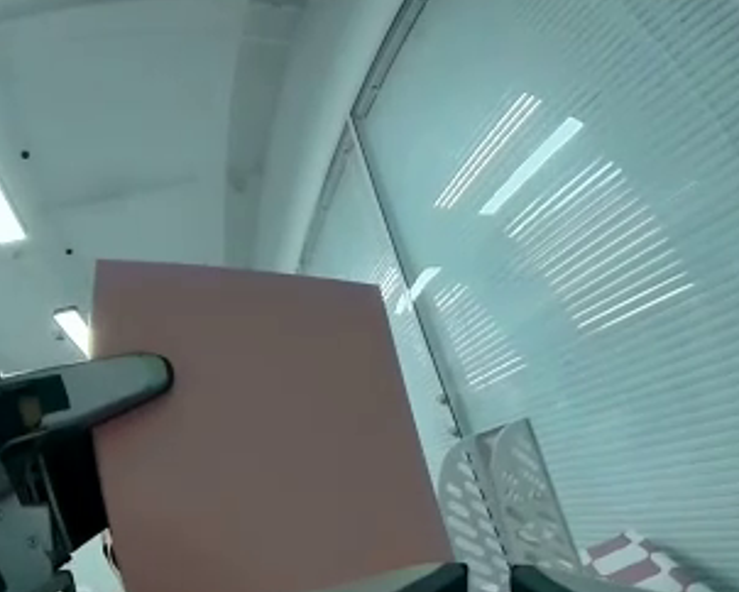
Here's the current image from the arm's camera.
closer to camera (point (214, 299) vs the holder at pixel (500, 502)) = point (214, 299)
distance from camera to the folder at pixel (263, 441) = 24.2cm
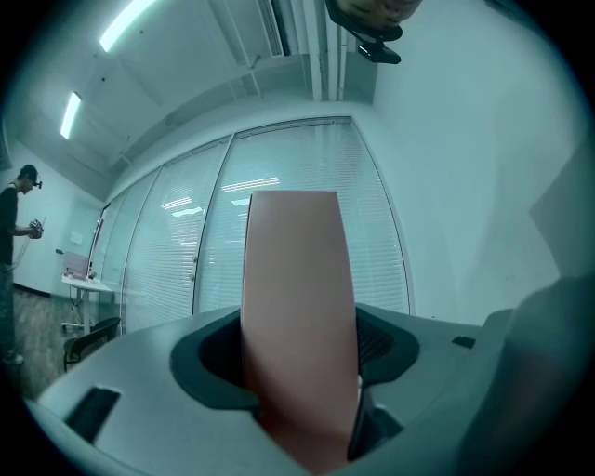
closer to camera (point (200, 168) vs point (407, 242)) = point (407, 242)
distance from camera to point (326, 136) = 91.9cm
